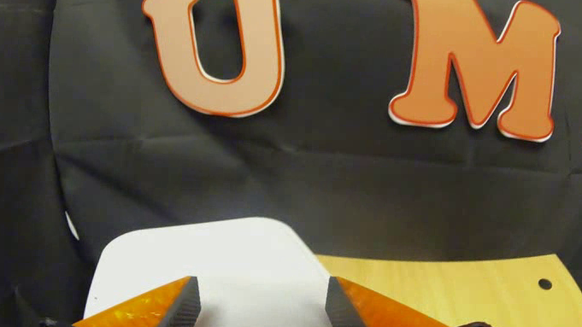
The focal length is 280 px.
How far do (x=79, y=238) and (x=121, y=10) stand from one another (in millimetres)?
723

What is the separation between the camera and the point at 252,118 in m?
0.485

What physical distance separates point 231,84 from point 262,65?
0.072 m

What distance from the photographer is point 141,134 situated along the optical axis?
532mm

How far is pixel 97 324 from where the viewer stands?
7.9 centimetres

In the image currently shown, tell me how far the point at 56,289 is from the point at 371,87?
3.156 feet

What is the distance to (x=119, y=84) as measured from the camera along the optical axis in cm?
49.3

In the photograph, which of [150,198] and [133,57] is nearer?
[133,57]

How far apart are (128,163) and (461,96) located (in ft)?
2.347

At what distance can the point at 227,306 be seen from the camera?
20.6cm

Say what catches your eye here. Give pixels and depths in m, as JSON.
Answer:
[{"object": "closed white plastic bin", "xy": [221, 306], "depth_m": 0.206}]

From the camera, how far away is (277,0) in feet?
1.185

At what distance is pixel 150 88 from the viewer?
1.636 ft

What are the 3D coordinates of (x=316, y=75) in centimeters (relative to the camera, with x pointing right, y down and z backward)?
(4.5, -16.5, -43.1)

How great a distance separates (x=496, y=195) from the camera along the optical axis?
0.488 metres

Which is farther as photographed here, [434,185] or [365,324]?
[434,185]

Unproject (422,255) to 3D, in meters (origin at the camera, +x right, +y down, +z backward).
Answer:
(0.349, 0.270, -0.620)

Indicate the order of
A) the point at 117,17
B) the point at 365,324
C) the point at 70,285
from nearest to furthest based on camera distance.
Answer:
1. the point at 365,324
2. the point at 117,17
3. the point at 70,285
